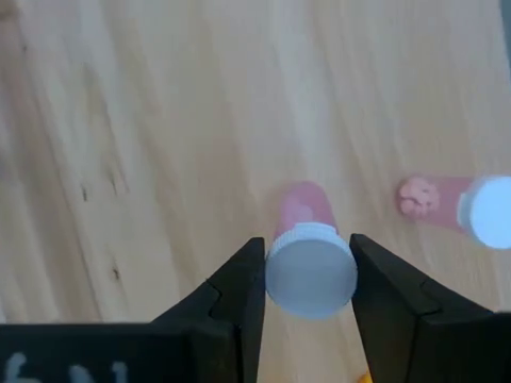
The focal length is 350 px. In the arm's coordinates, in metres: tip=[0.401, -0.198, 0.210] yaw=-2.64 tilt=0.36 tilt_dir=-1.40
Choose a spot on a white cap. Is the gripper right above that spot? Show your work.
White cap: at (310, 261)
Where the gripper would land: (301, 252)
Gap right in the image ≈ -0.002 m
Gap up in the image ≈ 0.001 m
Image right, in the arm's axes = (cos(yaw), sin(yaw)) = (cos(-2.64), sin(-2.64)) = (-0.877, -0.481)
Image up, in the arm's axes = (-sin(yaw), cos(yaw)) = (0.481, -0.877)
Move = gap right * image right + gap up * image up = -0.002 * (-0.877, -0.481) + 0.001 * (0.481, -0.877) = (0.002, 0.000) m
Goal = tip + move = (0.401, -0.198) + (0.002, 0.000) = (0.403, -0.198) m
Distance to move = sqrt(0.002^2 + 0.000^2) = 0.002 m
Lined up (within 0.02 m)? 0.002 < 0.02, so yes
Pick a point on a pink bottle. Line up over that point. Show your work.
Pink bottle: at (484, 206)
Where the gripper would land: (301, 252)
Gap right in the image ≈ 0.067 m
Gap up in the image ≈ 0.014 m
Image right, in the arm's axes = (cos(yaw), sin(yaw)) = (cos(-2.64), sin(-2.64)) = (-0.877, -0.481)
Image up, in the arm's axes = (-sin(yaw), cos(yaw)) = (0.481, -0.877)
Move = gap right * image right + gap up * image up = 0.067 * (-0.877, -0.481) + 0.014 * (0.481, -0.877) = (-0.052, -0.045) m
Goal = tip + move = (0.401, -0.198) + (-0.052, -0.045) = (0.349, -0.243) m
Distance to move = sqrt((-0.052)^2 + (-0.045)^2) = 0.069 m
Lined up to begin with (within 0.02 m)? 0.069 >= 0.02, so no
